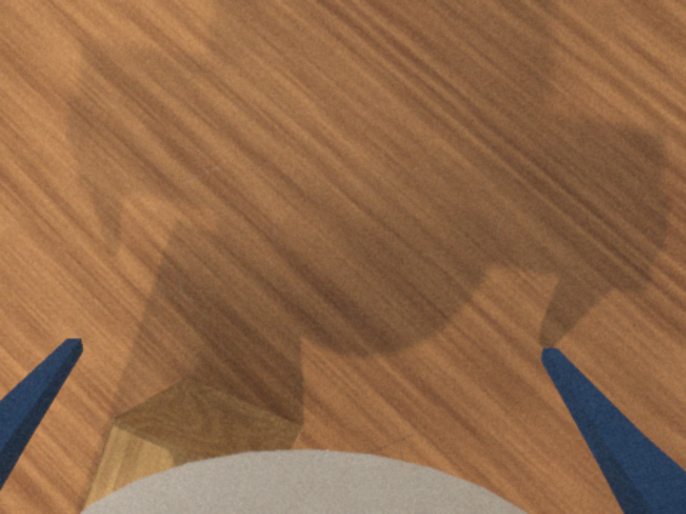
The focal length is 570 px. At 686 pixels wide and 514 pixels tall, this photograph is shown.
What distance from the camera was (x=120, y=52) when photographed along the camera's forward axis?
0.15 m

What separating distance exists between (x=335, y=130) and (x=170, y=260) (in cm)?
5.6

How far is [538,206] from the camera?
0.459ft

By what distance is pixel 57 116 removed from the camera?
154mm

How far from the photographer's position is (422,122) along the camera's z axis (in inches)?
5.62

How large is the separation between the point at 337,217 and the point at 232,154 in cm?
3.3

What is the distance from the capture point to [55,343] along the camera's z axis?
155mm

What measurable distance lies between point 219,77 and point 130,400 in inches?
3.56

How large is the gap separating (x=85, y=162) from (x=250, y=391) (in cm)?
7.8

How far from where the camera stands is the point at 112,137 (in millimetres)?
152

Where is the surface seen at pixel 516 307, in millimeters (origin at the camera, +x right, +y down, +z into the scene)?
(42, 12, 141)

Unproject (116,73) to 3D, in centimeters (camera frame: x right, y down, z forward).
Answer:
(-6.2, -5.0, 15.2)

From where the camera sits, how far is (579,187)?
0.14 m

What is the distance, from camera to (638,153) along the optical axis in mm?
137

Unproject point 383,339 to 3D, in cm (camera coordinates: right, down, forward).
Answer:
(1.0, 2.1, 14.4)

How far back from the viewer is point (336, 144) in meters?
0.14

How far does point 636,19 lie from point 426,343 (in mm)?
91
